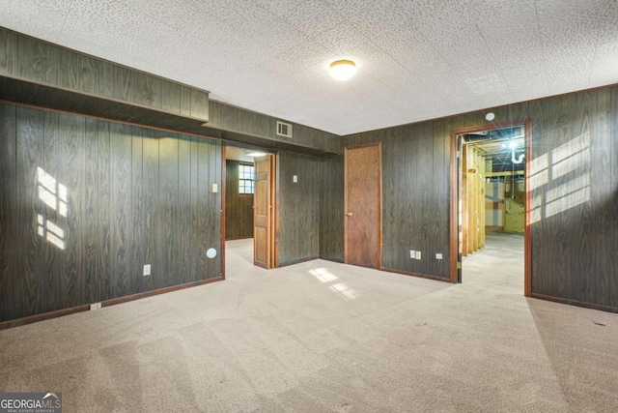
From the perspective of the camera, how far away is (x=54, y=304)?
2857 millimetres

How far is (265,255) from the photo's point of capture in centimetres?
511

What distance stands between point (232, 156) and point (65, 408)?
6.81 m

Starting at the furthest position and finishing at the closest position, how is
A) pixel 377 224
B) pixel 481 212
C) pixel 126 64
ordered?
pixel 481 212
pixel 377 224
pixel 126 64

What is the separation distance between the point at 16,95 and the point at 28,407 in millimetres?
2430

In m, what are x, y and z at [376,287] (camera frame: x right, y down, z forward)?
(0.91, 1.10, 3.89)

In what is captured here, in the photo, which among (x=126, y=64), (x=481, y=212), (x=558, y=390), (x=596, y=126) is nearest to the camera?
(x=558, y=390)

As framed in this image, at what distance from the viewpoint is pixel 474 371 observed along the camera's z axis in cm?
194

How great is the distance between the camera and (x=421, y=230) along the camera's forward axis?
4492mm

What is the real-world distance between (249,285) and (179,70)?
8.95ft

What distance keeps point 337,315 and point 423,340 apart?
0.84 m

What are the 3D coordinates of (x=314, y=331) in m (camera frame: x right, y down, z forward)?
(0.05, 1.11, 2.56)

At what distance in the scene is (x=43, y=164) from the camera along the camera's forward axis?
9.20 feet

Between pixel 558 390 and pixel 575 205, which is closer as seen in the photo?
pixel 558 390

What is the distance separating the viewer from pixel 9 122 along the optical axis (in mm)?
2613

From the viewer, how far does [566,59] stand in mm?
2488

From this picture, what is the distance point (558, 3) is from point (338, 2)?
137 cm

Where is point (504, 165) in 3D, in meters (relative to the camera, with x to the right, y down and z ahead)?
(7.28, -1.51, 10.67)

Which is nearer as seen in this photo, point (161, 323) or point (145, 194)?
point (161, 323)

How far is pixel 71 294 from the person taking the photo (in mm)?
2957

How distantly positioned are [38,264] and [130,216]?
3.00 ft

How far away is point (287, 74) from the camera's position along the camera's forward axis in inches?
111
